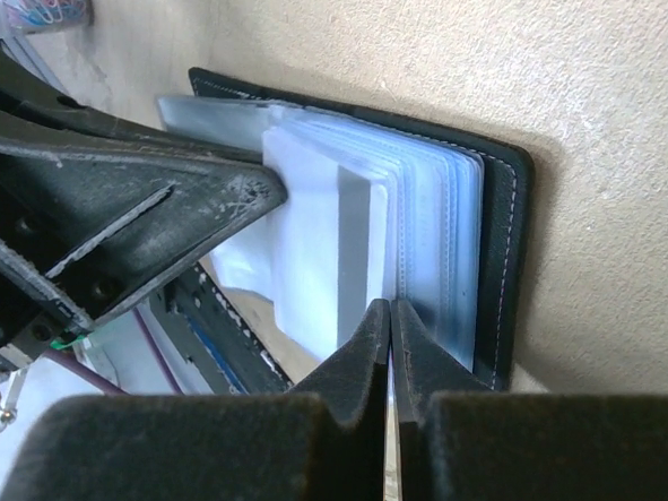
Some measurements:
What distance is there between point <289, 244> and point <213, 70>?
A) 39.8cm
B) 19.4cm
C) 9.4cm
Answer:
C
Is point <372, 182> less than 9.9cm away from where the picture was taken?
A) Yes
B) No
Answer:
B
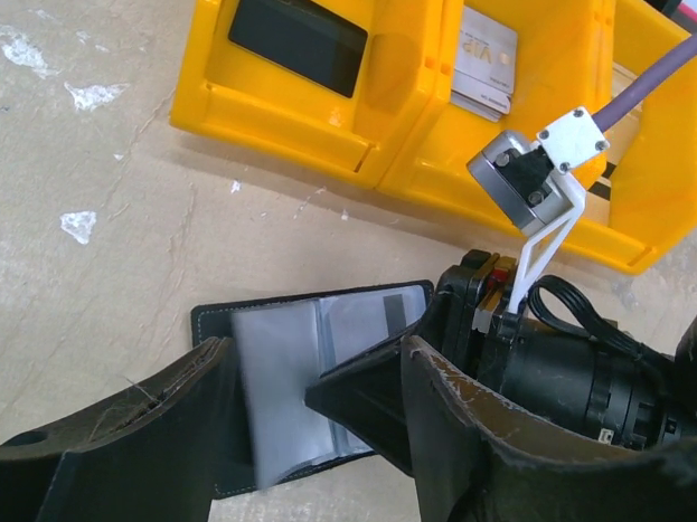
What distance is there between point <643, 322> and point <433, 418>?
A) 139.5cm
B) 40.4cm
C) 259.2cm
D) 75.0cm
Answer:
B
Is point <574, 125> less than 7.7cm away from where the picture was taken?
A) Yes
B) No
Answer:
B
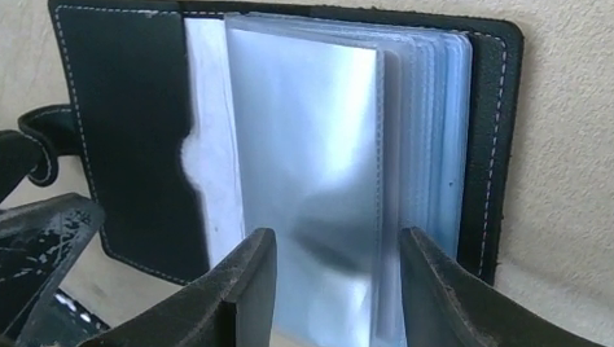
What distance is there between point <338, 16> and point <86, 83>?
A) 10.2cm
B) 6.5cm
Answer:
A
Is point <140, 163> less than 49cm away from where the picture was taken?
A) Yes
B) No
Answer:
A
